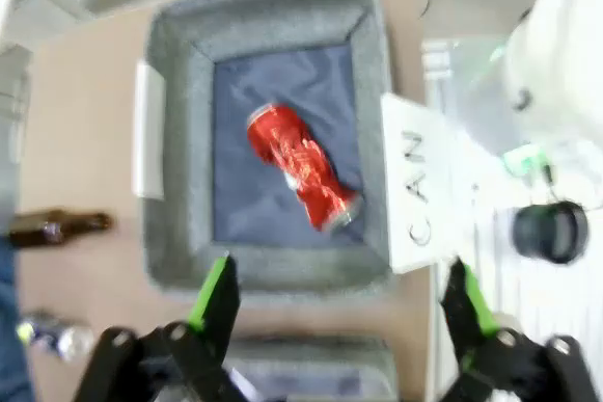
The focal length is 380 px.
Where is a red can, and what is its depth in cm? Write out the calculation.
Position in the image: (302, 165)
Edge pixels: (260, 111), (346, 224)
Size in the image = √((346 - 260)² + (224 - 111)²) = 142 px
Real size ≈ 13.2 cm
Depth = focal length · real size / size in the image = 380 · 13.2 / 142 = 35.3 cm
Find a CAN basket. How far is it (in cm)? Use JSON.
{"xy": [179, 132], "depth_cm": 37.9}
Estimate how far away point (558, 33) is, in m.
0.239
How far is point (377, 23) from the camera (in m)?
0.283
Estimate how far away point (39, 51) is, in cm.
49.5
